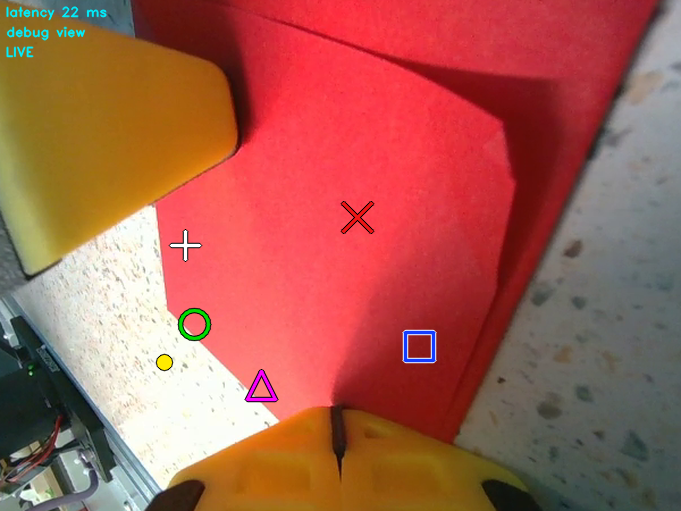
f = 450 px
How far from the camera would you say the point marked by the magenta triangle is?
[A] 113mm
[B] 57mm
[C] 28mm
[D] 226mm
[A]
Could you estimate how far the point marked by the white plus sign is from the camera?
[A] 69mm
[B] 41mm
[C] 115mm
[C]
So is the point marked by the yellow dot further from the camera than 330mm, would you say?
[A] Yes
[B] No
[B]
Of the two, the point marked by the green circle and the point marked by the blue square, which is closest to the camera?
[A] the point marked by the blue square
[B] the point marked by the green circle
[A]
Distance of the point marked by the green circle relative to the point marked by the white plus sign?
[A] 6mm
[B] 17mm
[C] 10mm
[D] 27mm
[D]
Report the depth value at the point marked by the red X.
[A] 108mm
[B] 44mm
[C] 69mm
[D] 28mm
[C]
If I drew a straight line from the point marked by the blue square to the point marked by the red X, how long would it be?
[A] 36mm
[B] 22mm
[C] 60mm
[B]
